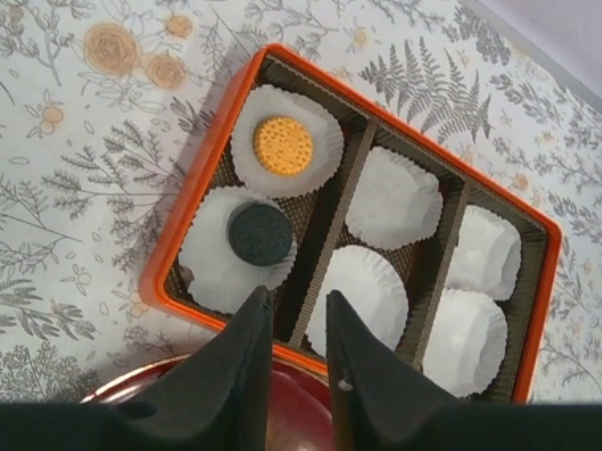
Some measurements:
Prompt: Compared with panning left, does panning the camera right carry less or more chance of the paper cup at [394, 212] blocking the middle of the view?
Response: more

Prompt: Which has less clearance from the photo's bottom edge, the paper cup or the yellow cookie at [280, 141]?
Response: the paper cup

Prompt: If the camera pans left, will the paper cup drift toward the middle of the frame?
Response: no

